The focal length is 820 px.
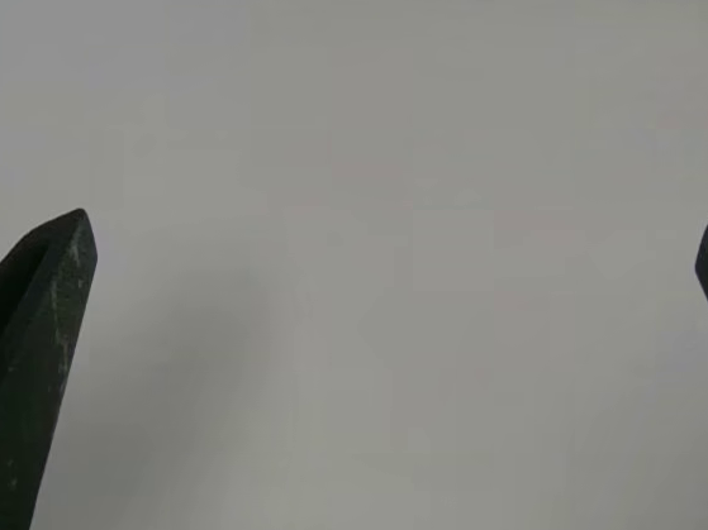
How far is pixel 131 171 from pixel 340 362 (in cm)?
10.3

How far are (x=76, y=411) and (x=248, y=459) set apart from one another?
2.29 inches

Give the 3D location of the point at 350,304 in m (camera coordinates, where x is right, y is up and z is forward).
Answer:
(-0.002, -0.014, 0.284)

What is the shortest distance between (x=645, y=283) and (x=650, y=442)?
0.057m

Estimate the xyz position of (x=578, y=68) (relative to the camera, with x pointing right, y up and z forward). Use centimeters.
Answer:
(8.9, 7.8, 32.7)

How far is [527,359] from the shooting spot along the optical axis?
11.11 inches

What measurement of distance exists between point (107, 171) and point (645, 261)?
19.8cm

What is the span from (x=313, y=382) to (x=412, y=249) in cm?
6.0

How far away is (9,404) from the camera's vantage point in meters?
0.088

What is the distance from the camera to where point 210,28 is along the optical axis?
1.049ft

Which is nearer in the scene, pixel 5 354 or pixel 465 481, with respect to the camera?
pixel 5 354

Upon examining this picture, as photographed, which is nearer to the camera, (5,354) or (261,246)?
(5,354)

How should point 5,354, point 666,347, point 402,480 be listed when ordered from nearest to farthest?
point 5,354, point 402,480, point 666,347

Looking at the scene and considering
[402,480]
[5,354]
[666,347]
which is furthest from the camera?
[666,347]

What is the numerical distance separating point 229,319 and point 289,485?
0.193 feet

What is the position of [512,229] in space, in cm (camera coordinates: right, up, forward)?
(5.7, 1.3, 30.0)

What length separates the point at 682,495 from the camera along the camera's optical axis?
27.0 centimetres

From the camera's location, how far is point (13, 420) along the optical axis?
0.293ft

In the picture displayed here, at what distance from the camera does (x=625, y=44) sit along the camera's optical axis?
333mm

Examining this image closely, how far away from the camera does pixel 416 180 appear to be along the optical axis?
30.4 centimetres

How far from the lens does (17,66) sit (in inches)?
12.05

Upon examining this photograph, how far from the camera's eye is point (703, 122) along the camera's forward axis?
0.323 meters
